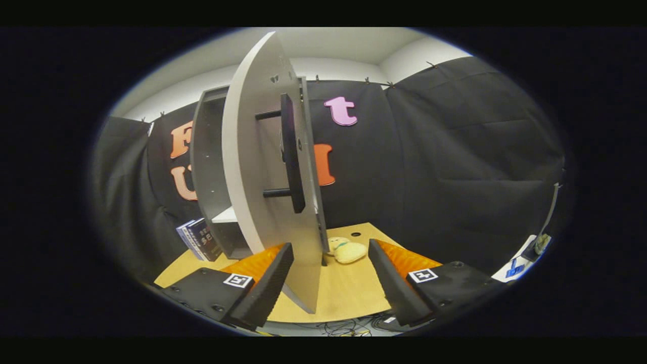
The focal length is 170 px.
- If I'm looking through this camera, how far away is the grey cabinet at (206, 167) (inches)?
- 19.3 inches.
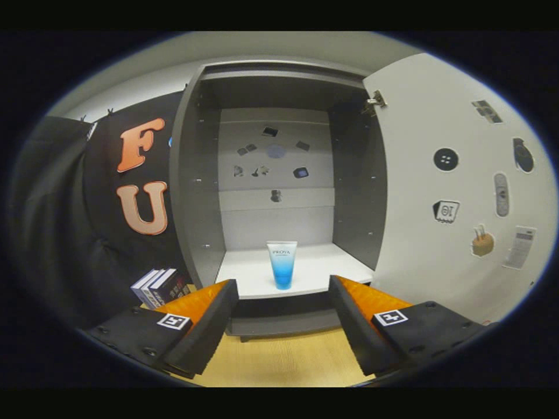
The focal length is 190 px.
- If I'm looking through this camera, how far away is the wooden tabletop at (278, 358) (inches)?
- 13.0 inches.
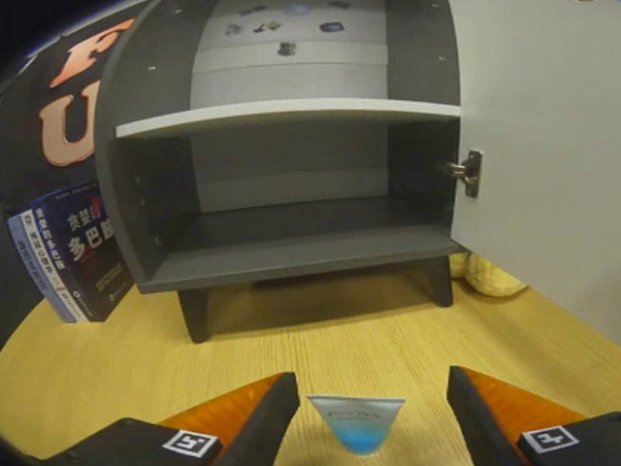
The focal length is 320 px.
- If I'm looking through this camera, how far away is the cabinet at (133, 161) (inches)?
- 12.7 inches.
